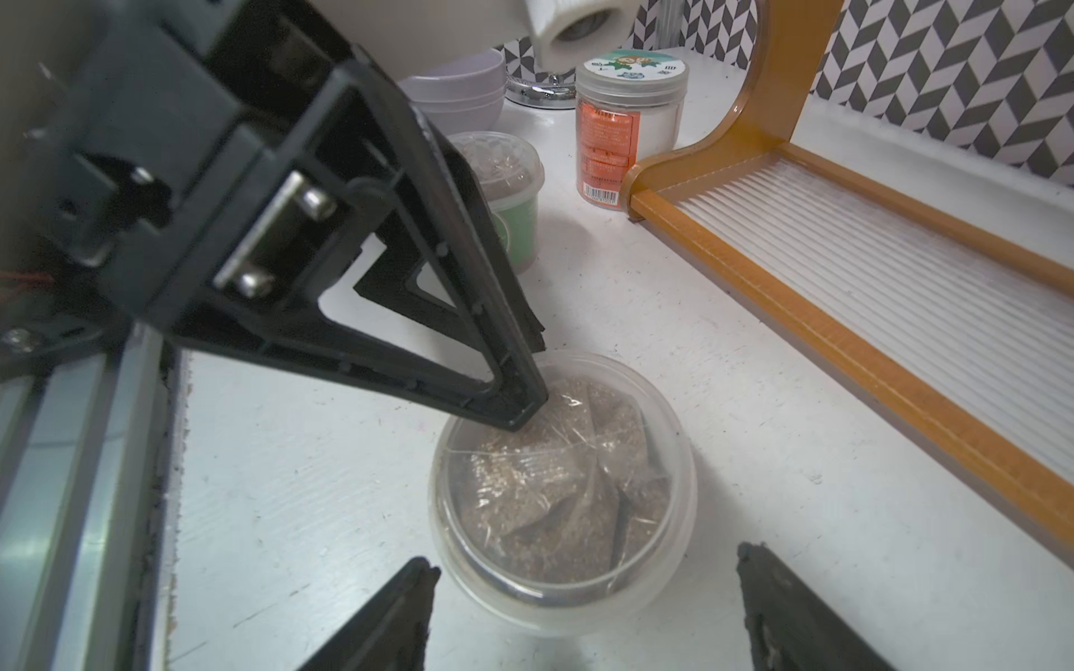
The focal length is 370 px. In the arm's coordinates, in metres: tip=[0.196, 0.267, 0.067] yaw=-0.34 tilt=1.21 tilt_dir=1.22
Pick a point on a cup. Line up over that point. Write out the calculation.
Cup: pixel (557, 494)
Spot straight below the gripper: (574, 573)
Gap right in the image: about -0.004 m
Gap up in the image: about 0.018 m
Image right, in the arm's axes = (cos(yaw), sin(yaw)) = (cos(-0.34), sin(-0.34)) = (0.943, -0.333)
Image up, in the arm's axes = (-sin(yaw), cos(yaw)) = (0.333, 0.943)
Move = gap right * image right + gap up * image up = -0.004 * (0.943, -0.333) + 0.018 * (0.333, 0.943) = (0.002, 0.018) m
New position = tip + move = (0.196, 0.267) + (0.002, 0.018) = (0.198, 0.285) m
Distance to move = sqrt(0.002^2 + 0.018^2) = 0.018 m
Already lined up (within 0.02 m)? 0.018 < 0.02, so yes
